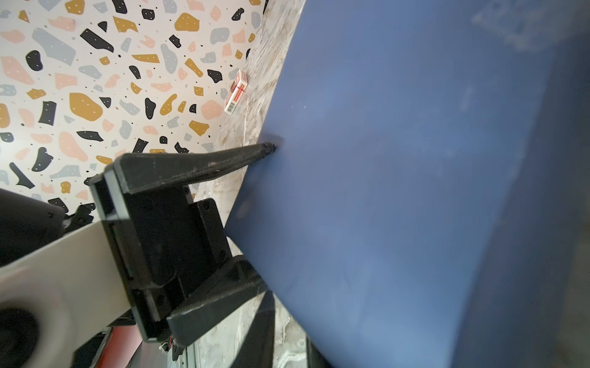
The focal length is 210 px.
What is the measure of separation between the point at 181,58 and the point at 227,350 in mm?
637

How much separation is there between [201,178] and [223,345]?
0.734 feet

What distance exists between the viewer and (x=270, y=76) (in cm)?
38.0

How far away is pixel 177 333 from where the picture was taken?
0.361 feet

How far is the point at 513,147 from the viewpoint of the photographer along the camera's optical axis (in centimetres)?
3.6

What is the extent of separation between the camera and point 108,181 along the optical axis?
113 mm

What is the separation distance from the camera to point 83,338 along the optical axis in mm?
86

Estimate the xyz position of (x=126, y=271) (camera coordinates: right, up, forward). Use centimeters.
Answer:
(-9.4, -4.8, 11.9)

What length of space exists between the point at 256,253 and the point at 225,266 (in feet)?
0.232

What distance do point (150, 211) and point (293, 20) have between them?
38.6 cm

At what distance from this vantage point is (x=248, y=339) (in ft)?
0.216

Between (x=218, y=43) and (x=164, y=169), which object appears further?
(x=218, y=43)

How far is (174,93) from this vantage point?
22.89 inches

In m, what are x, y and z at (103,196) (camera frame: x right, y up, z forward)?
(-0.108, -0.008, 0.119)

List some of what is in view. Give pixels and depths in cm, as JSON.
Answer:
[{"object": "paper", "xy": [399, 191], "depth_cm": 4.6}, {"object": "small red card pack", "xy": [236, 92], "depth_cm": 49.7}]

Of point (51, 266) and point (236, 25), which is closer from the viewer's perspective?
point (51, 266)

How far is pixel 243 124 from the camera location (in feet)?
1.396
